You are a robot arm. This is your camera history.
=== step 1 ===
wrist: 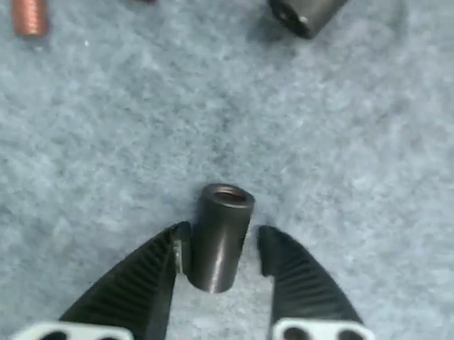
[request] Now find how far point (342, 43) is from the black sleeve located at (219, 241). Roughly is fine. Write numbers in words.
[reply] seven centimetres
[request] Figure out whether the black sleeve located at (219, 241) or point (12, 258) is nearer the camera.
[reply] the black sleeve located at (219, 241)
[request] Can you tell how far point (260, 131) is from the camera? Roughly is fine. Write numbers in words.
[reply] eleven centimetres
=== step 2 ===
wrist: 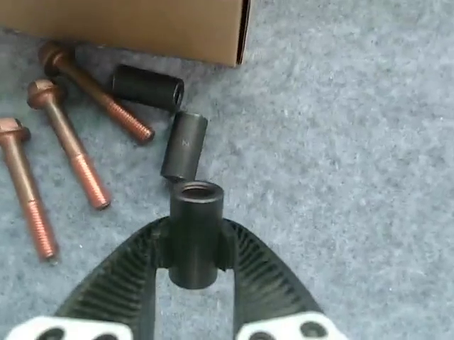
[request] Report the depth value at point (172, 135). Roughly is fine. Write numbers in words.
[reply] sixteen centimetres
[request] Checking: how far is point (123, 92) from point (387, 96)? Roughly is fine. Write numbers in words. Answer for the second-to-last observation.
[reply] nine centimetres
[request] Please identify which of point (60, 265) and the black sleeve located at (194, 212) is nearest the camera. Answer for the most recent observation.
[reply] the black sleeve located at (194, 212)
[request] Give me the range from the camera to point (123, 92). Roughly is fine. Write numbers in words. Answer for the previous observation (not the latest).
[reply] eleven centimetres
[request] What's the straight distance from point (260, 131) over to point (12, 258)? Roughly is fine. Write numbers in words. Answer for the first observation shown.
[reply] eleven centimetres
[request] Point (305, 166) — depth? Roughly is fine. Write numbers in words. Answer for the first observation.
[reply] twelve centimetres
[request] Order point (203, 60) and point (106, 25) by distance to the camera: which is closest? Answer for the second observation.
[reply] point (106, 25)
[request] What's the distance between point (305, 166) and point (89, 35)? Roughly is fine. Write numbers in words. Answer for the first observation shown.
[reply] eight centimetres
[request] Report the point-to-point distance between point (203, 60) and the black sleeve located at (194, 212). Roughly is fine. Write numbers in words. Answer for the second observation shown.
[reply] eleven centimetres
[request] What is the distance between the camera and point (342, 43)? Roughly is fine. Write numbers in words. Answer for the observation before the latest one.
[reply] ten centimetres
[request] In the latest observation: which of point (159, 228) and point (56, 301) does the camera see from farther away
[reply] point (56, 301)
